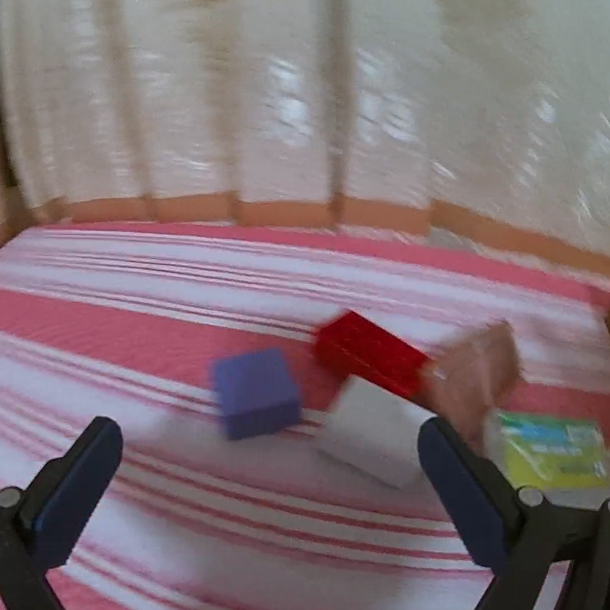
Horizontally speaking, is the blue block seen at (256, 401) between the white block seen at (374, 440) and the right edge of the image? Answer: no
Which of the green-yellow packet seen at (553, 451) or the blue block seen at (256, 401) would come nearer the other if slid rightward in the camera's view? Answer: the blue block
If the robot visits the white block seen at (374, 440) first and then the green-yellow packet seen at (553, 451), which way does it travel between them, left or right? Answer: right
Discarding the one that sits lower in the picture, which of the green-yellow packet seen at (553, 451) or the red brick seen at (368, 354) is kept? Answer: the red brick
